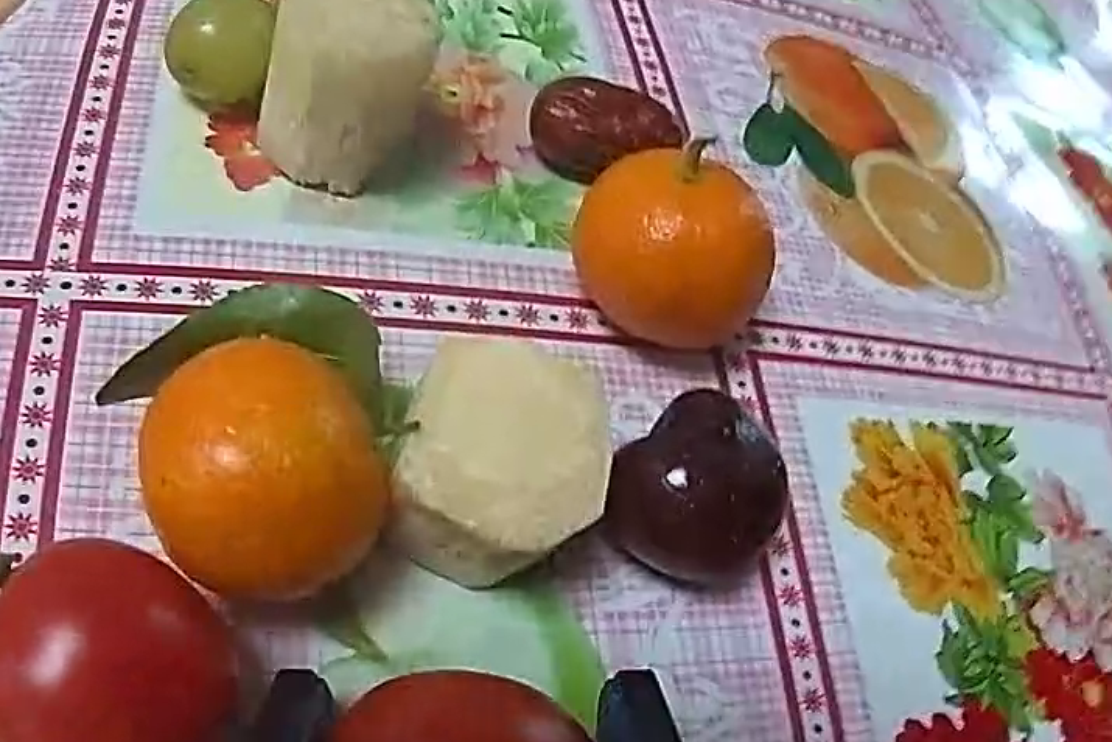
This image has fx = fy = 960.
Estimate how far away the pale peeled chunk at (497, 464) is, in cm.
12.8
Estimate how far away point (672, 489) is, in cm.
13.6
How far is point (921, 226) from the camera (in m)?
0.21
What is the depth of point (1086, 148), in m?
0.27
